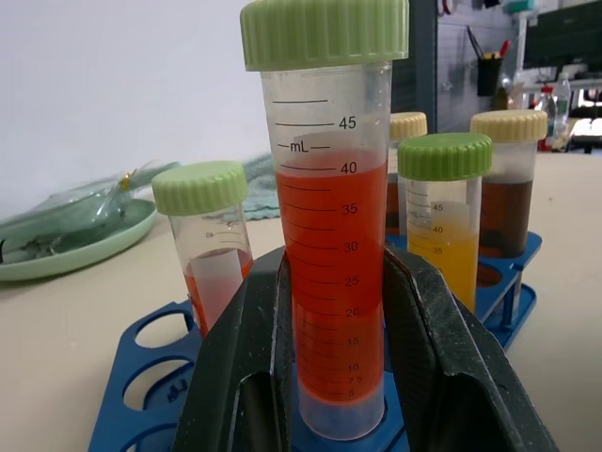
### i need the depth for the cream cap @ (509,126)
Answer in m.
0.180 metres

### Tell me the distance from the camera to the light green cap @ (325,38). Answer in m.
0.065 metres

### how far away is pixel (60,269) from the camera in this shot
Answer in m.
0.342 metres

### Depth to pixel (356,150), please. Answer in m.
0.077 metres

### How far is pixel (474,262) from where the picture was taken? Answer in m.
0.152 metres

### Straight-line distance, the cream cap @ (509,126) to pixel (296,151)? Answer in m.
0.148 metres

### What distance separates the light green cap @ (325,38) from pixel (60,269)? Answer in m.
0.367 metres

